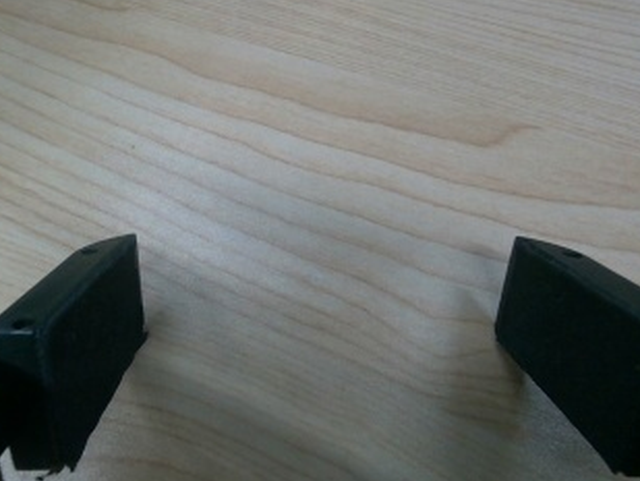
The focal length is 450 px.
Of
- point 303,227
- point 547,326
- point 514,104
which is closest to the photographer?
point 547,326

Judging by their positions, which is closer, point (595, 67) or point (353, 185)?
point (353, 185)

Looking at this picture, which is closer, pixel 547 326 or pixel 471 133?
pixel 547 326

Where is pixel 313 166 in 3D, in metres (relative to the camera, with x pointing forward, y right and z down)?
(0.122, -0.002, -0.020)

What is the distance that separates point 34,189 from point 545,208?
134mm

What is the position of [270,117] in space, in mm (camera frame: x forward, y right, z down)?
(130, -15, -36)

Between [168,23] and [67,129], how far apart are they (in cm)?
5.2

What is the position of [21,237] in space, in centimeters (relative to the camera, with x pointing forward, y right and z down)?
(10.5, -7.5, -0.1)

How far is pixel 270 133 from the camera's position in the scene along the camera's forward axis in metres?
0.13

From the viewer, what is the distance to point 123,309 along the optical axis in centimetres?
7.8

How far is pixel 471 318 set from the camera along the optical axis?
4.16 inches

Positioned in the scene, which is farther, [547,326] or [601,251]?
[601,251]

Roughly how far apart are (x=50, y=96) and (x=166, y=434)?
0.10 metres

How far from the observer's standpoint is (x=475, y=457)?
92 mm

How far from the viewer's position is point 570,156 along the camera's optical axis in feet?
0.43

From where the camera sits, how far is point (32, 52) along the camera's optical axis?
0.14 m

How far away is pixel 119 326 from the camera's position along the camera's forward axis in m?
0.08

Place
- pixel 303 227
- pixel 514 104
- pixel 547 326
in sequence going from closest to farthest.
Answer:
pixel 547 326, pixel 303 227, pixel 514 104

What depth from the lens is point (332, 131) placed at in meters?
0.13

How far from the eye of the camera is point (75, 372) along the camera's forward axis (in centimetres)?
6.2

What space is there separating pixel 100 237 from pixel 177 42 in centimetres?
7.3

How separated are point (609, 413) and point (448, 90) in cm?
9.9

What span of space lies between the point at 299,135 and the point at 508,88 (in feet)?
0.22
